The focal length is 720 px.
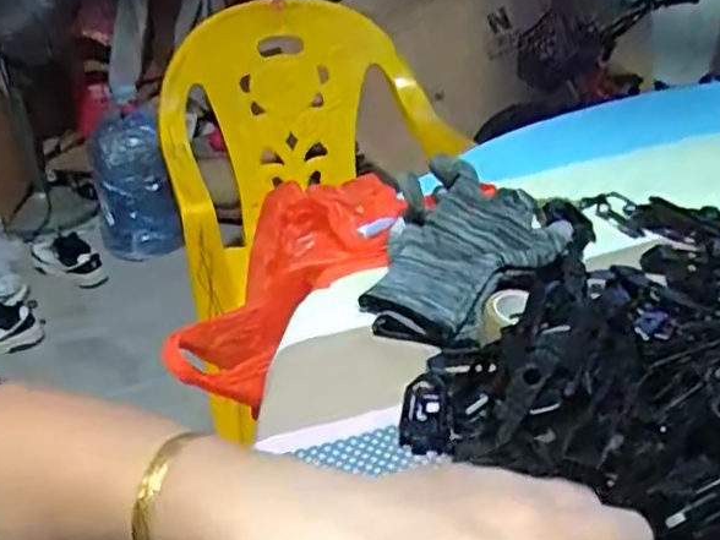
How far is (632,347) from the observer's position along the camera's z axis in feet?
1.169

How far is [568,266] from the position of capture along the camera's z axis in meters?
0.443

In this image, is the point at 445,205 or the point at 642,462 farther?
the point at 445,205

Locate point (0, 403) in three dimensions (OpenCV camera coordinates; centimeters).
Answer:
(-15.1, 5.6, 29.1)

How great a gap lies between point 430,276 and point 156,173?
1992 millimetres

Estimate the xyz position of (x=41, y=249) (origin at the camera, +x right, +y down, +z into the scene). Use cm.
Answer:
(-109.0, -7.2, 237.4)

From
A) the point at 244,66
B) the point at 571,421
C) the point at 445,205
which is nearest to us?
the point at 571,421

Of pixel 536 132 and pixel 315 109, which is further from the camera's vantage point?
pixel 315 109

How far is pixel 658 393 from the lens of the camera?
31.9cm

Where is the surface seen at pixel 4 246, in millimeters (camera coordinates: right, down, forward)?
(-1275, -84, 2482)

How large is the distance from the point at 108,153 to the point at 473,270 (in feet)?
6.615

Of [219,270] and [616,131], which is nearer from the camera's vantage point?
[616,131]

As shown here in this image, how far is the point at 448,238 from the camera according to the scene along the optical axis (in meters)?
0.470

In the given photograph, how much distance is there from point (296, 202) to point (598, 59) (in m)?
2.050

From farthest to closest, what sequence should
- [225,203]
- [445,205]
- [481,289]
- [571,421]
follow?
[225,203], [445,205], [481,289], [571,421]

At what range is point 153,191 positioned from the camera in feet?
7.761

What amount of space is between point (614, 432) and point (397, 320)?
15.0cm

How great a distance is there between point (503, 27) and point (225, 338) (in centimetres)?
243.9

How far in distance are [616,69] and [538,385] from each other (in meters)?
2.327

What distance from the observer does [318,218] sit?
0.570 metres

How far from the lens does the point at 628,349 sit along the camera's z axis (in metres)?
0.351

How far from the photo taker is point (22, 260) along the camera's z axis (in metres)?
2.352

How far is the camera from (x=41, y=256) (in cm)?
232.0
